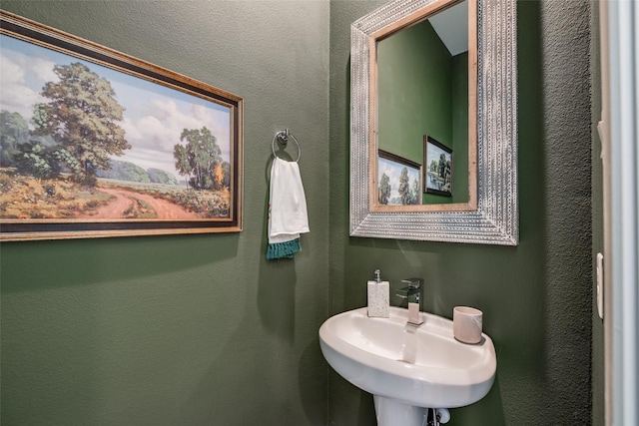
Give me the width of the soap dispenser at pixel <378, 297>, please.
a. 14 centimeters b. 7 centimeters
b
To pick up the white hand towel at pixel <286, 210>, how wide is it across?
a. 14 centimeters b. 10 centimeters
a
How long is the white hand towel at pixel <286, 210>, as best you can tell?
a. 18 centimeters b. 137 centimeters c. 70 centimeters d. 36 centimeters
d
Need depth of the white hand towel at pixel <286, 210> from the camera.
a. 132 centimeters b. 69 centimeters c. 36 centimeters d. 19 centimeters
a
